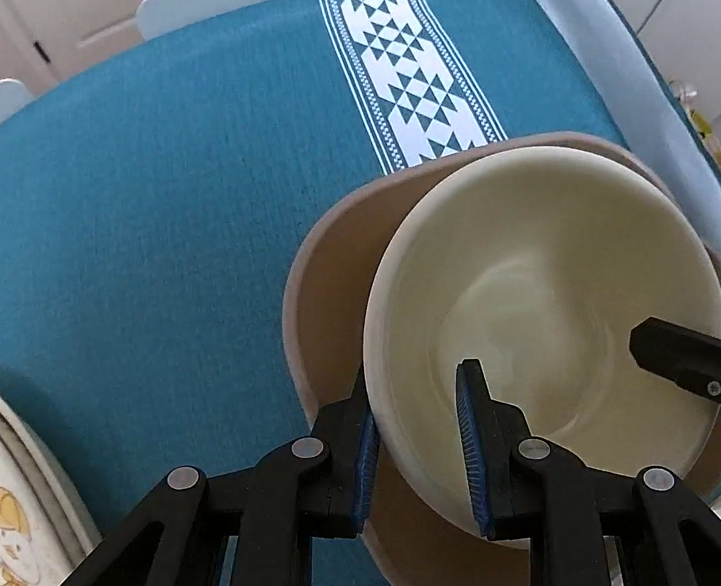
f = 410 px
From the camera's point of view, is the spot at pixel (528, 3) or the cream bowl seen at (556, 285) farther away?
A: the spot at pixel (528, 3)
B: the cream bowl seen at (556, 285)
A
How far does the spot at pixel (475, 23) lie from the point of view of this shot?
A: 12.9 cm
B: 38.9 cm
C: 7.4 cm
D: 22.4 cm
D
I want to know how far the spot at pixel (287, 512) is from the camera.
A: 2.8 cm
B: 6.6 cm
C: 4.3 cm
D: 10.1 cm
B
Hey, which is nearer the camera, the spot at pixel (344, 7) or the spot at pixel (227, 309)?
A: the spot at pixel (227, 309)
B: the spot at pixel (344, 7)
A
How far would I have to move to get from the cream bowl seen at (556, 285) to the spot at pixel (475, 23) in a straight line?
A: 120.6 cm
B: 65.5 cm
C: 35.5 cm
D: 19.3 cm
D
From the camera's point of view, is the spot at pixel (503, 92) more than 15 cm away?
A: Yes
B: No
A
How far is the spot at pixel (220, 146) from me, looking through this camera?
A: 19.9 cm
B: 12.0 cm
A
